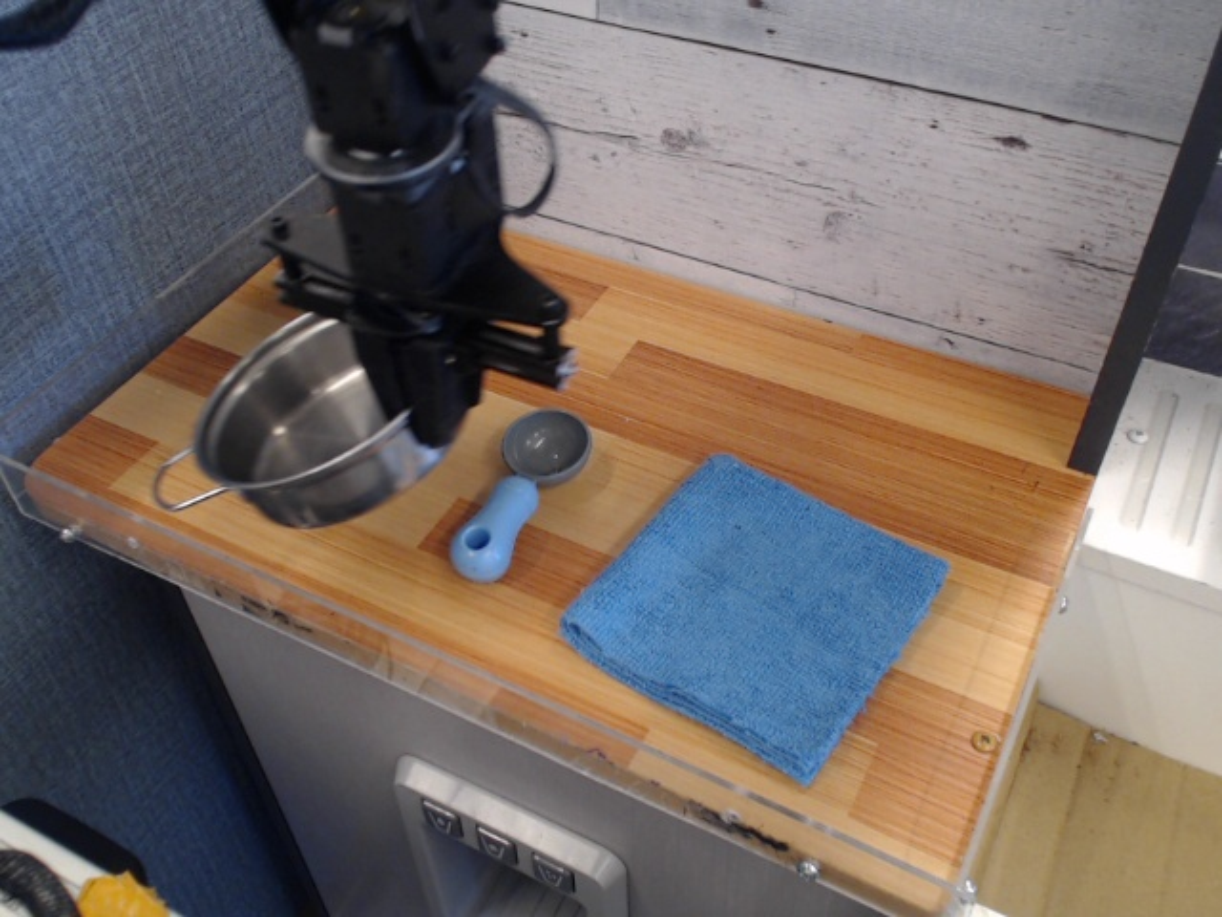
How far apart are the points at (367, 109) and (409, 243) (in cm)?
4.0
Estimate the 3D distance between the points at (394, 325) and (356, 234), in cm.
3.9
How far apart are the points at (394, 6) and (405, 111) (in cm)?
2.4
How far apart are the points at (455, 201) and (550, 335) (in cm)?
4.6
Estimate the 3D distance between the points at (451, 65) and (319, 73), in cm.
3.2
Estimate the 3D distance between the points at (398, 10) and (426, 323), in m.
0.097
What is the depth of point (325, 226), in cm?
35.1
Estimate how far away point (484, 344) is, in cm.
34.3
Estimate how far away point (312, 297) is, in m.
0.361
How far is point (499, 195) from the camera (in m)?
0.349
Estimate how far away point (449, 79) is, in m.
0.286
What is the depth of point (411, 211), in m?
0.307
